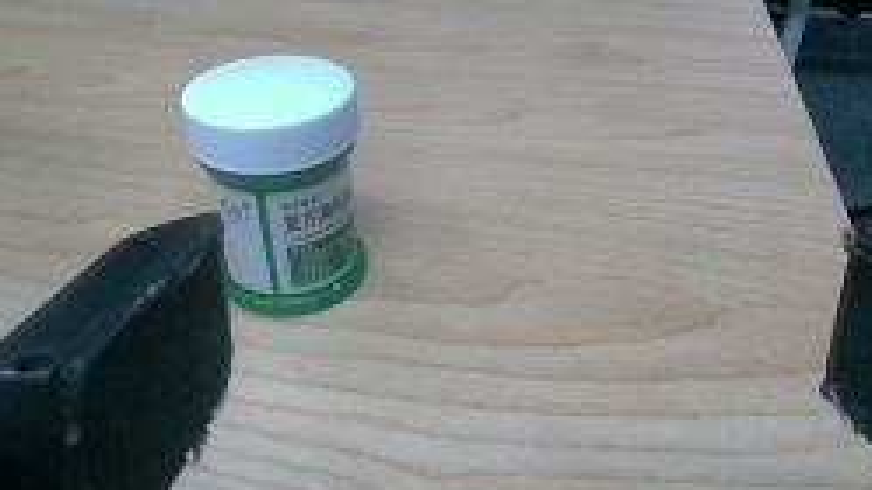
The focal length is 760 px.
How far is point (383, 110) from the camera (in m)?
0.289
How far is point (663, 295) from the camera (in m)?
0.200
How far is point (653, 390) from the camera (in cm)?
17.4
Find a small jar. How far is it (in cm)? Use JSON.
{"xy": [267, 106], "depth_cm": 17.2}
